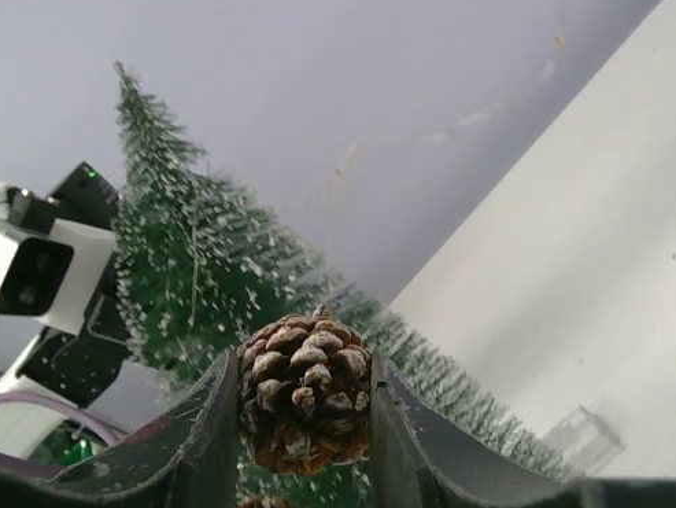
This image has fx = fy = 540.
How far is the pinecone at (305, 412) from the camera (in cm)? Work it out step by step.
True span ≈ 4.2 cm
Endpoints: (304, 316), (307, 474)
Span in pixels = √((307 - 304)² + (474 - 316)²) = 158 px
Depth = focal length × true span / span in pixels = 540 × 4.2 / 158 = 14.4 cm
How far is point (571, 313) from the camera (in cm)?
48.2
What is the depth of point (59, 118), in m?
0.624
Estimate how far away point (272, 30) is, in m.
0.630
